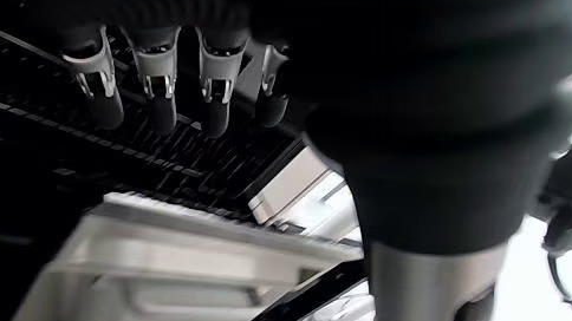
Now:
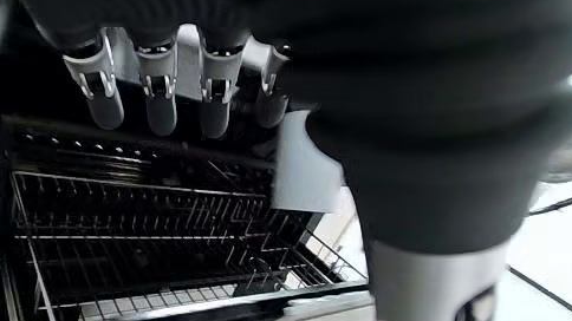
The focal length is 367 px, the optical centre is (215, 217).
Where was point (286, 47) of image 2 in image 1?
on the gripper
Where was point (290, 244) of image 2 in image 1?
[228, 190]
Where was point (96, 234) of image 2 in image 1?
[18, 105]
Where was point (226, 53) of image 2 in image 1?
on the gripper
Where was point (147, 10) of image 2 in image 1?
on the gripper
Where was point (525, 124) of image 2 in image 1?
on the gripper
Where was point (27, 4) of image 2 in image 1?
on the gripper
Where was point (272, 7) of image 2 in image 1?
on the gripper
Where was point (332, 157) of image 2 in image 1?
on the gripper
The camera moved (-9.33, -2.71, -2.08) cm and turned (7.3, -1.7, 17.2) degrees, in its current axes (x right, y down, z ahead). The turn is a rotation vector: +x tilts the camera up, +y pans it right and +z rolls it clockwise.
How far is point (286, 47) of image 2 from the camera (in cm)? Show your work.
Same point in image 1: it moves with the camera, so can't triangulate
Depth by eye ≈ 6.7 cm
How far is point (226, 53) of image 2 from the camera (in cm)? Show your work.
Same point in image 1: it moves with the camera, so can't triangulate
Depth by eye ≈ 13.3 cm
